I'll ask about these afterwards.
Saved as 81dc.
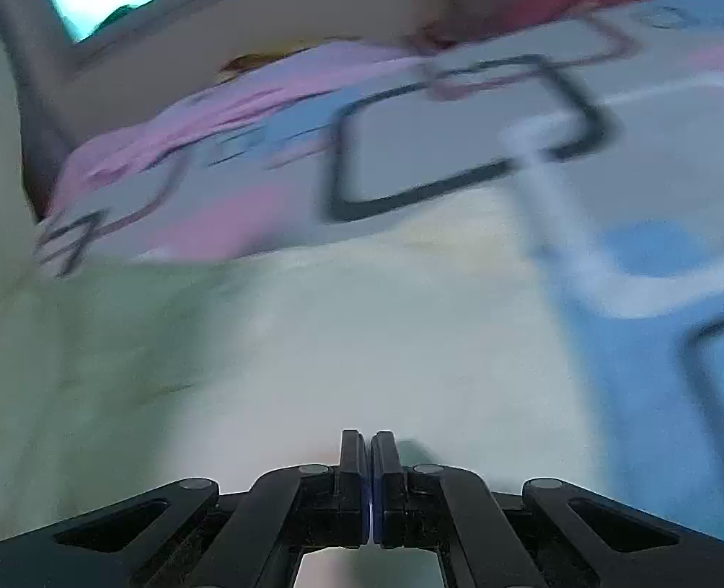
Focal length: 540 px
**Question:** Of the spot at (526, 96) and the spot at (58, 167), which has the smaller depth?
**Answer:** The spot at (526, 96) and the spot at (58, 167) differ in depth, and the closer of them is the spot at (526, 96).

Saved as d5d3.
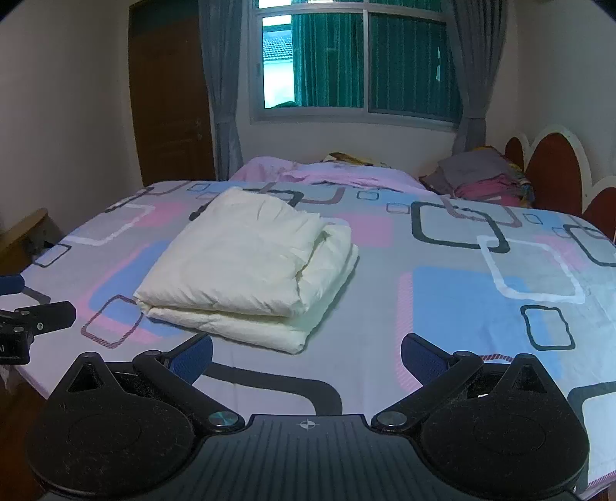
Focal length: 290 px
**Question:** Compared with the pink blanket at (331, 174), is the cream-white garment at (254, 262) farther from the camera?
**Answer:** no

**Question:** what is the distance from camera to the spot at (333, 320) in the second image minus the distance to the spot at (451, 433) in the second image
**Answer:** The difference in camera distance, the spot at (333, 320) in the second image minus the spot at (451, 433) in the second image, is 32.9 cm.

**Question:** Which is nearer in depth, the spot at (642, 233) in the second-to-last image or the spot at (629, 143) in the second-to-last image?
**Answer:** Between the spot at (642, 233) in the second-to-last image and the spot at (629, 143) in the second-to-last image, the one closer to the camera is the spot at (642, 233) in the second-to-last image.

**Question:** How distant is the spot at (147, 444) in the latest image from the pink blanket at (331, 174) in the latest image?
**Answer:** Straight-line distance, the pink blanket at (331, 174) in the latest image to the spot at (147, 444) in the latest image: 108.2 cm.

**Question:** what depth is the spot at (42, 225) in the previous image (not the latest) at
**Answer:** The spot at (42, 225) in the previous image (not the latest) appears at a camera distance of 72.3 cm.

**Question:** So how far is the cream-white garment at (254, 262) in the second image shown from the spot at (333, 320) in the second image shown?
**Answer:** From the cream-white garment at (254, 262) in the second image shown to the spot at (333, 320) in the second image shown it is 12.8 cm.

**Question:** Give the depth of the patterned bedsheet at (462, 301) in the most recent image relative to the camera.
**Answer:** The distance from the camera to the patterned bedsheet at (462, 301) in the most recent image is 41.1 cm.

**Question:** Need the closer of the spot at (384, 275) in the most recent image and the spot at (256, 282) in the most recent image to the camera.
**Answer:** Out of the spot at (384, 275) in the most recent image and the spot at (256, 282) in the most recent image, closest to the camera is the spot at (256, 282) in the most recent image.

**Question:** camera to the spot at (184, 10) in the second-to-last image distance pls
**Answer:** The distance between the lens and the spot at (184, 10) in the second-to-last image is 169.0 cm.

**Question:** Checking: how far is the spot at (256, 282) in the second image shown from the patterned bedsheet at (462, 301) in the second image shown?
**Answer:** The straight-line distance between the spot at (256, 282) in the second image shown and the patterned bedsheet at (462, 301) in the second image shown is 31.9 cm.

